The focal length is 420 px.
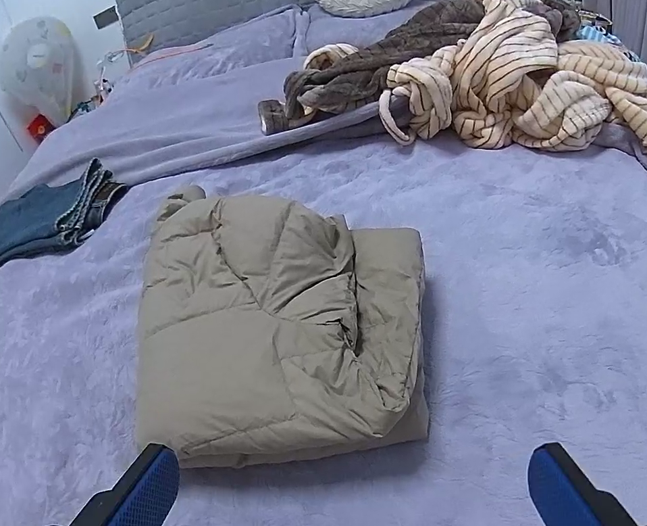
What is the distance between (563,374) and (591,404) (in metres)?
0.044

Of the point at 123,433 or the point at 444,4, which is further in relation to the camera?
the point at 444,4

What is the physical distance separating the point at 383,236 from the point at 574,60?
1.758ft

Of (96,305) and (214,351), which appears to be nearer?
(214,351)

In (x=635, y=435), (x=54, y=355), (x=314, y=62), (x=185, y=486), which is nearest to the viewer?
(x=635, y=435)

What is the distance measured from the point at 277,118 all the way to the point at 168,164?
241mm

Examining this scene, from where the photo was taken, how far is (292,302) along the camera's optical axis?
1.258 ft

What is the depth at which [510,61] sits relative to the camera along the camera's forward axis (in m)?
0.577

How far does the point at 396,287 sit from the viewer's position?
38.9 cm

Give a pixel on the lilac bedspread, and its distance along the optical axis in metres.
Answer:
(599, 341), 0.376 metres

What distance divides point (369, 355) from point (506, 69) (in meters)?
0.528

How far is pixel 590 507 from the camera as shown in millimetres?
65

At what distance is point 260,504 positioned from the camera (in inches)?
13.41

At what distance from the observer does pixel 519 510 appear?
0.283m

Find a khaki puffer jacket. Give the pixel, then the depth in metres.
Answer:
[282, 334], 0.354 metres

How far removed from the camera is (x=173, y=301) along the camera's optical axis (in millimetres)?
409

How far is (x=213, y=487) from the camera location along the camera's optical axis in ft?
1.185

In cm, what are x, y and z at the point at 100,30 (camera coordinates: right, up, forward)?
(-116.5, 126.1, 170.3)

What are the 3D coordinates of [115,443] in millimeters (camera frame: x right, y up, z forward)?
(-250, -201, 412)
